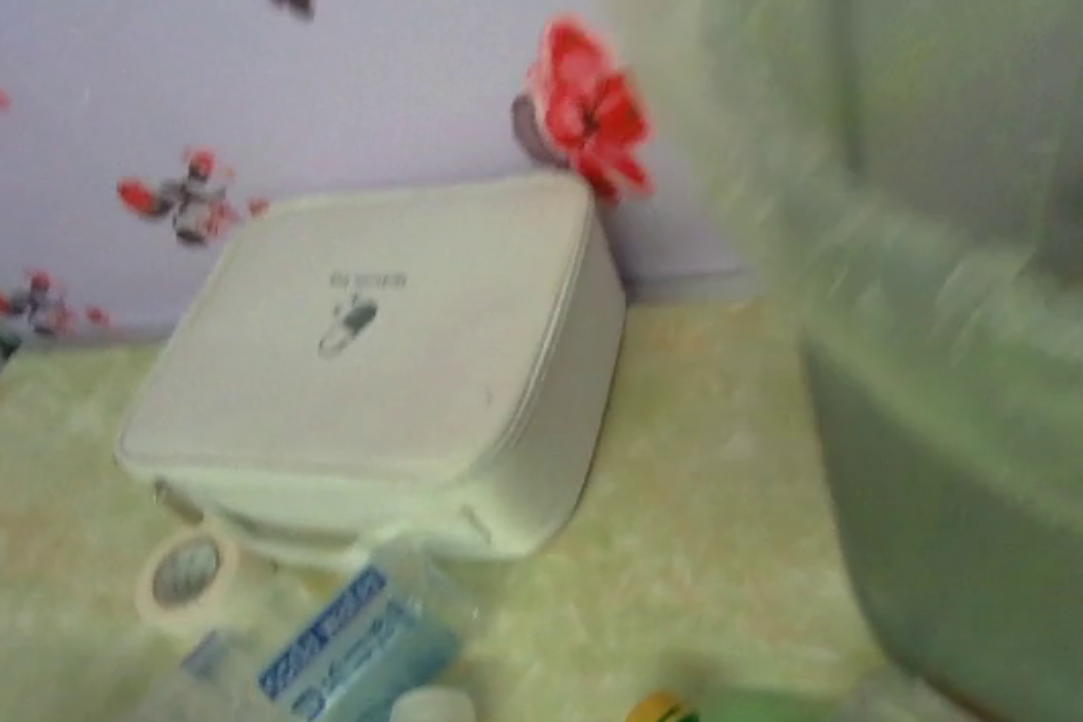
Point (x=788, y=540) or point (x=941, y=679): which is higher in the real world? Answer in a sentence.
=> Point (x=941, y=679) is higher.
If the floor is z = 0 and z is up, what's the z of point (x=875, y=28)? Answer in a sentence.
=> Its height is 23.0 centimeters.
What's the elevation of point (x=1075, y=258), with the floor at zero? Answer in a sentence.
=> It's 8.5 centimeters up.
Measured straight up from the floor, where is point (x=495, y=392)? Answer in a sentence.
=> It's 9.4 centimeters up.
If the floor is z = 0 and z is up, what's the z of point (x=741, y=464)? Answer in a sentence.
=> Its height is 0.0 centimeters.
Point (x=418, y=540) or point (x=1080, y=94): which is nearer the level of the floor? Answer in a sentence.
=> It's point (x=418, y=540).
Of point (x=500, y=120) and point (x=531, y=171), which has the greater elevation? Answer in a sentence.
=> Point (x=500, y=120) is higher.
